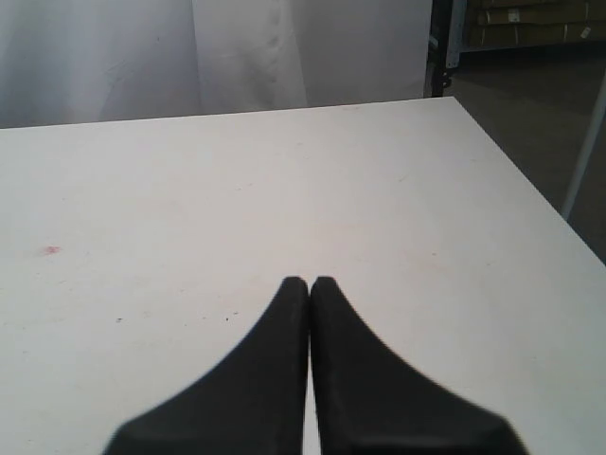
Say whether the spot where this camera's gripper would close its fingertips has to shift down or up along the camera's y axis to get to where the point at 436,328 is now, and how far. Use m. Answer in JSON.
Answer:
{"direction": "down", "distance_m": 0.053}

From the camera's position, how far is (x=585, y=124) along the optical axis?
7.680 feet

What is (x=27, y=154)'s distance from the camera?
596 mm

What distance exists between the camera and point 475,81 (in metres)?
2.91

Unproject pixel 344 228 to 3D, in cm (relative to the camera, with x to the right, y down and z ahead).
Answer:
(4.0, 2.0, 44.0)

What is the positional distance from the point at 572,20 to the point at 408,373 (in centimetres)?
356.2

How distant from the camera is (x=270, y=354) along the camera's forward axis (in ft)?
0.26

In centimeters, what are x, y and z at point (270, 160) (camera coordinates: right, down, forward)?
(-3.8, -5.7, 56.1)

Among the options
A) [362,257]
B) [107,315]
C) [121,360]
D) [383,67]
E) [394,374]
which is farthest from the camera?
[383,67]

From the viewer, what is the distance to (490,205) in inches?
18.16

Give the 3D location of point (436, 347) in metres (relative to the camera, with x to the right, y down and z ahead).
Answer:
(0.093, 0.096, 0.324)

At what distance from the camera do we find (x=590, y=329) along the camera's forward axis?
1.086ft

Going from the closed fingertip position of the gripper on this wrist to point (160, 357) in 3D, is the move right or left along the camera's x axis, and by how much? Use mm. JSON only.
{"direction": "left", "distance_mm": 100}

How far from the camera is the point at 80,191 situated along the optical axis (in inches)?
20.34

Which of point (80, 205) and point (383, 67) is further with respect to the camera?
point (383, 67)

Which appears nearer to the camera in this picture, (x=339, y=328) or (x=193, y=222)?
(x=339, y=328)

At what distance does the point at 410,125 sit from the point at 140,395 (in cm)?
46.6

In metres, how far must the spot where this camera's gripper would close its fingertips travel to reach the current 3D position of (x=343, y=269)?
0.28

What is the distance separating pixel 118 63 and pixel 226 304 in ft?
1.86

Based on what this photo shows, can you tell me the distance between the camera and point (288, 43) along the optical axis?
2.564 ft

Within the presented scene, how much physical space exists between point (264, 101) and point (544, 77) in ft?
8.81

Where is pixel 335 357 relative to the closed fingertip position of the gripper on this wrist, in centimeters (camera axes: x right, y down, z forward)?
(0.4, -0.9, -4.2)

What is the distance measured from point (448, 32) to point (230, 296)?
0.78 meters

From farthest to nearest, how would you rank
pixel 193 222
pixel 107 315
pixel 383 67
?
pixel 383 67 → pixel 193 222 → pixel 107 315

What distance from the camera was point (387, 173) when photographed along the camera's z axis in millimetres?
521

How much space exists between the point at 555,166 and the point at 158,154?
1.92m

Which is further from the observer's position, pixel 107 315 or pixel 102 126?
pixel 102 126
